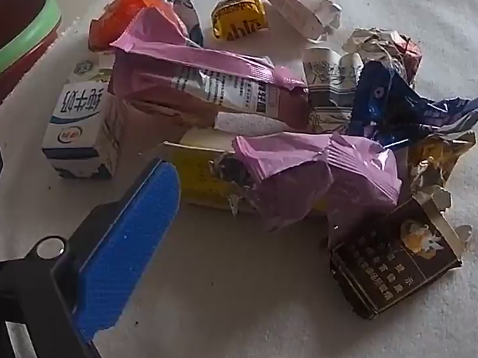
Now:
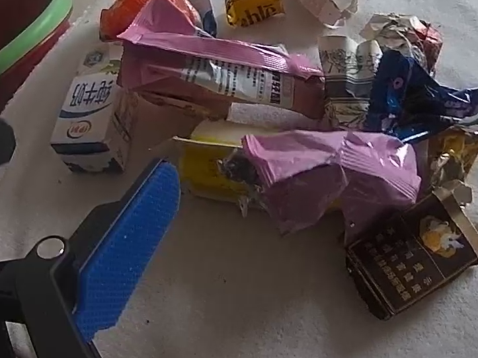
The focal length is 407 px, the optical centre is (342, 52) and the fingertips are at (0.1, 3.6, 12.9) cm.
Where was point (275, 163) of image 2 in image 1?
[265, 161]
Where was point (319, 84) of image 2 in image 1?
[303, 95]
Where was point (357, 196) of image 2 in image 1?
[341, 196]
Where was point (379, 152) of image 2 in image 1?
[362, 154]
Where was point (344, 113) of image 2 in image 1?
[328, 122]
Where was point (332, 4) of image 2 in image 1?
[315, 19]
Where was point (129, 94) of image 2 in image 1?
[119, 101]
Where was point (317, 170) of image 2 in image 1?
[305, 166]
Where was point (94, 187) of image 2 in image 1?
[84, 192]
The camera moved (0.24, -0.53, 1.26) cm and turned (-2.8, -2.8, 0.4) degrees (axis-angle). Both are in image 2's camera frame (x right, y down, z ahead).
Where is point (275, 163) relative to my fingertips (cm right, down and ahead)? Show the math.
Match in image 1: (265, 161)
Lens distortion: small
Corrected for the turn = (265, 161) rotated by (2.8, 2.8, -0.4) degrees = (287, 140)
Disparity in y = 140 - 163 = -23 px
Pixels from centre = 140 - 52 = 88 px
Depth = (focal length × move down - pixels from centre × move ahead) / disparity = (407 × (-0.53) - 88 × 1.26) / (-23) = (-215.71 - 110.88) / (-23) = -326.59 / (-23) = 14.2 cm
Right of the camera = (x - centre x) × depth / focal length = (275 - 342) × 14.2 / 407 = -2.3 cm
Down from the camera = (y - centre y) × depth / focal length = (163 - 52) × 14.2 / 407 = 3.9 cm
Offset = (right, down, depth) - fingertips = (-2.3, 3.9, 14.2) - (0.1, 3.6, 12.9) = (-2.4, 0.3, 1.3) cm
Between the fingers? maybe
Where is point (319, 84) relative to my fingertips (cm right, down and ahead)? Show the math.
Match in image 1: (303, 95)
Lens distortion: small
Corrected for the turn = (303, 95) rotated by (2.8, 2.8, -0.4) degrees = (323, 75)
Disparity in y = 75 - 84 = -9 px, too small to triangulate
Estimated depth ≈ 29.6 cm
Right of the camera = (x - centre x) × depth / focal length = (319 - 342) × 29.6 / 407 = -1.7 cm
Down from the camera = (y - centre y) × depth / focal length = (84 - 52) × 29.6 / 407 = 2.3 cm
Offset = (right, down, depth) - fingertips = (-1.7, 2.3, 29.6) - (0.1, 3.6, 12.9) = (-1.8, -1.3, 16.7) cm
Between the fingers? no
